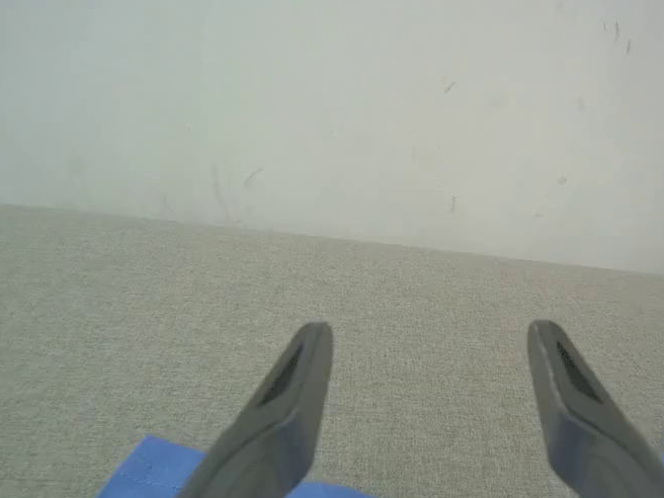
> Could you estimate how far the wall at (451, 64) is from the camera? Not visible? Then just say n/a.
51.2 cm.
